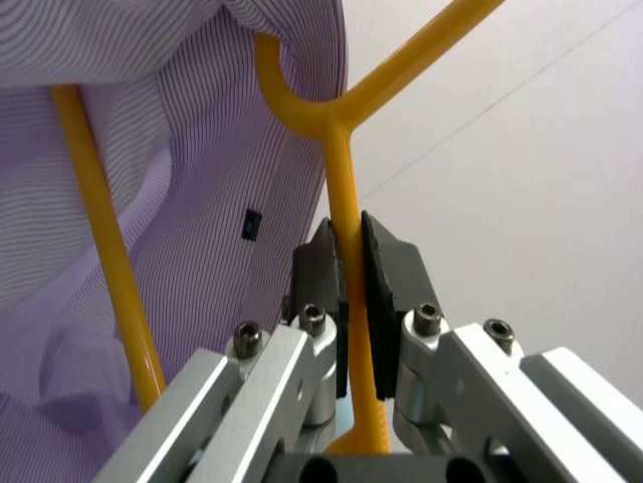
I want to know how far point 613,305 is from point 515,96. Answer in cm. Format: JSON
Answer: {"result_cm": 33.0}
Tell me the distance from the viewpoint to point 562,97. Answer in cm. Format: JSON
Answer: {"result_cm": 60.2}
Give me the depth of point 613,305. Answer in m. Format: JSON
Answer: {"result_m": 0.564}
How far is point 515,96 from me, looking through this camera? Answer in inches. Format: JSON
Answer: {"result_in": 24.7}
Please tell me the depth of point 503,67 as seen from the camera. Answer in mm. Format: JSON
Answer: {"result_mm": 615}
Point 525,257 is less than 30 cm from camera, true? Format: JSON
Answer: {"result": false}
